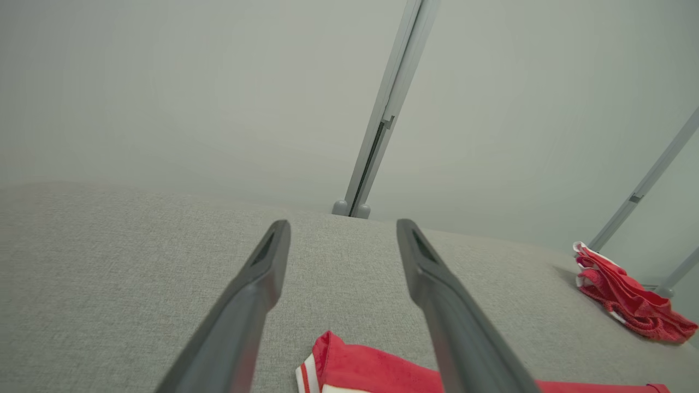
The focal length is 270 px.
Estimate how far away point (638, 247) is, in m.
1.097
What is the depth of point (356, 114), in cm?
66.7
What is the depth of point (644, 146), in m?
0.838
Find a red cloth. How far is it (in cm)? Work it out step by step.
Position in the image: (634, 304)
Endpoints: (615, 317), (638, 282)
Apparent size = √((638 - 615)² + (317 - 282)²) = 42 px
Actual size ≈ 6.3 cm
Depth = focal length × actual size / apparent size = 270 × 6.3 / 42 = 40.5 cm
